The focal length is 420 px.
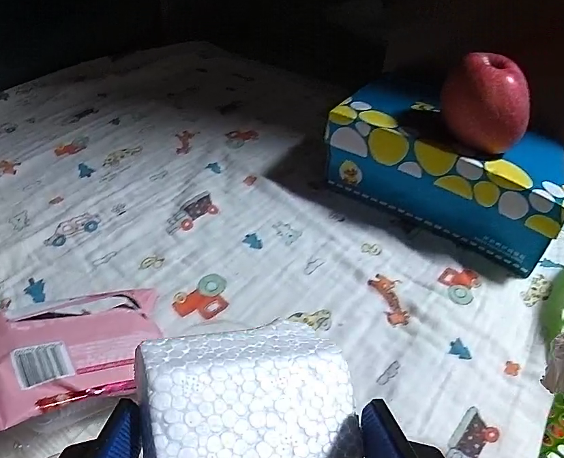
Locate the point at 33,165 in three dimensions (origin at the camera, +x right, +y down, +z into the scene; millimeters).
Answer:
(-275, -82, 412)

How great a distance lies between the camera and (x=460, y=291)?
31.6 cm

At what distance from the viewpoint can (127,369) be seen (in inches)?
8.12

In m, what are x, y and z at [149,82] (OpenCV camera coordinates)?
(-0.196, -0.232, 0.598)

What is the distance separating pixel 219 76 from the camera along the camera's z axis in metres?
0.633

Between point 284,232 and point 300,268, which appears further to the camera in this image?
point 284,232

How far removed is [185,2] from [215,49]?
13.0 centimetres

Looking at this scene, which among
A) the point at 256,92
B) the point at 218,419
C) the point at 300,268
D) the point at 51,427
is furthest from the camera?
the point at 256,92

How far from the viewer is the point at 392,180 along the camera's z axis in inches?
14.45

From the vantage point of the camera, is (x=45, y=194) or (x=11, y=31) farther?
(x=11, y=31)

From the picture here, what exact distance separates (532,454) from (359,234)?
226 mm

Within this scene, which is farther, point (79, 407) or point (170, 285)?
point (170, 285)

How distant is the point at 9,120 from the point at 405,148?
0.519 metres

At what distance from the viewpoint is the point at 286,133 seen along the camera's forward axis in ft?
1.616

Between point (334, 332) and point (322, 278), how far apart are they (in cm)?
5.1

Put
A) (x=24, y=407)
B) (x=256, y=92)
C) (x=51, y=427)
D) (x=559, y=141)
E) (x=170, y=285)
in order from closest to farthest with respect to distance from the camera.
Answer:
1. (x=24, y=407)
2. (x=51, y=427)
3. (x=170, y=285)
4. (x=559, y=141)
5. (x=256, y=92)

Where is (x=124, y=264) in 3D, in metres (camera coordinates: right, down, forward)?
(-0.122, 0.025, 0.311)

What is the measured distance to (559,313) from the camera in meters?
0.299

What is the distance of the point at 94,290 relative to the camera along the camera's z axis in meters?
0.288

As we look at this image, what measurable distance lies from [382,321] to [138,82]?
51.2 centimetres

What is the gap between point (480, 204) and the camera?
0.322 m

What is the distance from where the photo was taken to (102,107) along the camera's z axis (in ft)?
1.741

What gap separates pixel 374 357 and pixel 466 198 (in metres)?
0.158
